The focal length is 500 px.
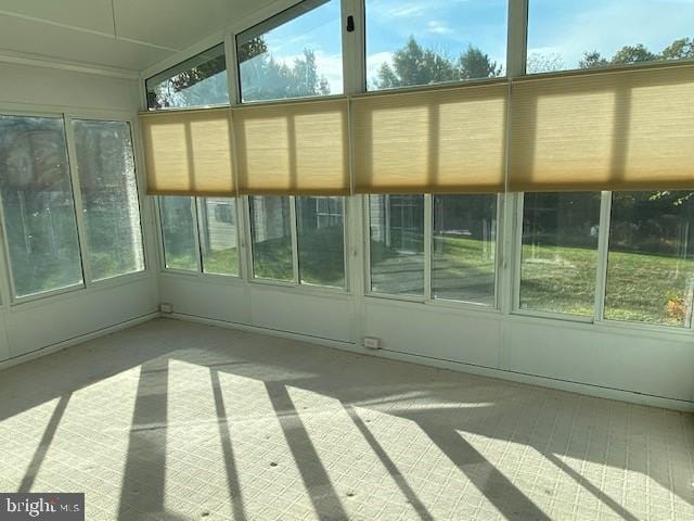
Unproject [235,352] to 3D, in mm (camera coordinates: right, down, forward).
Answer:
(-1014, 836, 4598)

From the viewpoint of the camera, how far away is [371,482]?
2693 millimetres

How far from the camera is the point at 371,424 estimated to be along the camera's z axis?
3.28 m

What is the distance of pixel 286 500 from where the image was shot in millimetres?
2562

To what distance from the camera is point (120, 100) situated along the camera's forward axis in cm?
512

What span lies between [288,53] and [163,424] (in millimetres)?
3167

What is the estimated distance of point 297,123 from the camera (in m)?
4.34

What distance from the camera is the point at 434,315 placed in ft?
13.6

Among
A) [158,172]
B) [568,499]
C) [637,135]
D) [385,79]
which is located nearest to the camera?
[568,499]

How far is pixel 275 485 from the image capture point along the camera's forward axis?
8.80ft

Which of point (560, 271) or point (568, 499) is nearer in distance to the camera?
point (568, 499)

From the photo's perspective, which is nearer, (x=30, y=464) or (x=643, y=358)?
(x=30, y=464)

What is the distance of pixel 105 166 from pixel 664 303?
503 centimetres

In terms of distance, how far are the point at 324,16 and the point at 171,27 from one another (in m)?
1.33

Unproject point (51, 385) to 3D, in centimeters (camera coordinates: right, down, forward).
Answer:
(-232, 98, 396)

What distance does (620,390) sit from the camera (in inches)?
138

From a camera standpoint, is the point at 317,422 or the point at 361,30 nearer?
the point at 317,422

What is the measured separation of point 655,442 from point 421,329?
1.78m

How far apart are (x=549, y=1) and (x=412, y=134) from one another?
1.24m

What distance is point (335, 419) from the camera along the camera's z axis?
3.35m

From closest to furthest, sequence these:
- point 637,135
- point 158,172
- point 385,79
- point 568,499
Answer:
point 568,499
point 637,135
point 385,79
point 158,172

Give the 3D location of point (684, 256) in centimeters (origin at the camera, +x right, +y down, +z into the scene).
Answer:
(217, -2, 324)

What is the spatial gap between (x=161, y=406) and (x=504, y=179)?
2935 millimetres
